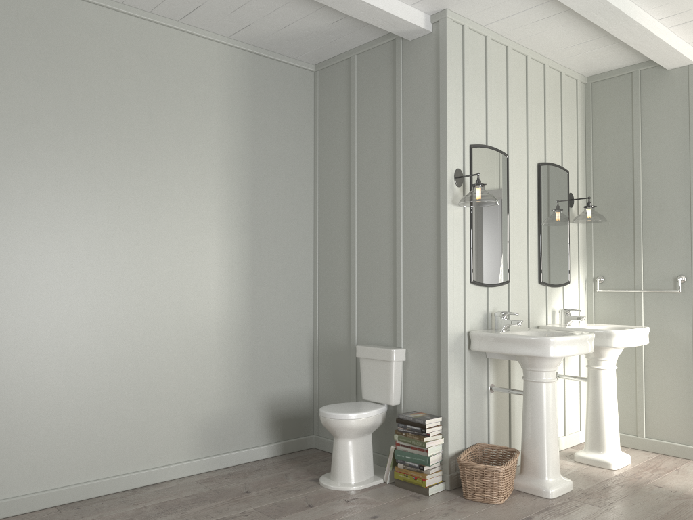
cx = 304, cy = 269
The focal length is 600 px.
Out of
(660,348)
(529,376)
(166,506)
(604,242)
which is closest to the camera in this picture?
(166,506)

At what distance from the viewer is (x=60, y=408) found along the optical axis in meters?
3.18

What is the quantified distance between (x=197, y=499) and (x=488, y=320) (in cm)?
201

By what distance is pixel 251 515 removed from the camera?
3.03m

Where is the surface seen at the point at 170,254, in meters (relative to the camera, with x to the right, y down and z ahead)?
(-0.81, -0.09, 3.61)

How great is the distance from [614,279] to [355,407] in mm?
2296

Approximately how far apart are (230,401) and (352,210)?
1.50 metres

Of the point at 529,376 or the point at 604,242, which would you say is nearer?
the point at 529,376

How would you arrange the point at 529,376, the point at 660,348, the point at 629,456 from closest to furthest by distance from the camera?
the point at 529,376 < the point at 629,456 < the point at 660,348

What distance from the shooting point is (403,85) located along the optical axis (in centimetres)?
374

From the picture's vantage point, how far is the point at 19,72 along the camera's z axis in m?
3.08

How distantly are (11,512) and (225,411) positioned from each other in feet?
4.31

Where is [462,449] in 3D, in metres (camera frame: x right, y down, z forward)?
(0.93, 1.06, 3.52)

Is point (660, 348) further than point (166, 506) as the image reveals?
Yes

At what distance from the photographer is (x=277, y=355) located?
4.12m

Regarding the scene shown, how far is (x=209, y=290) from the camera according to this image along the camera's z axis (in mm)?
3782

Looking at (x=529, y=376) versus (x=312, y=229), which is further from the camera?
(x=312, y=229)

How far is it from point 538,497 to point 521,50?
2822 millimetres

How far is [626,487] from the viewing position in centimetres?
348

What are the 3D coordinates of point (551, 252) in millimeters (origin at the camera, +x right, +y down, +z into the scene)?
(1741, -116, 4212)

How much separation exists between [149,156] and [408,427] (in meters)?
2.18

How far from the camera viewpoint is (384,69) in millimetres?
3870

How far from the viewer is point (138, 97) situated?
11.5 ft
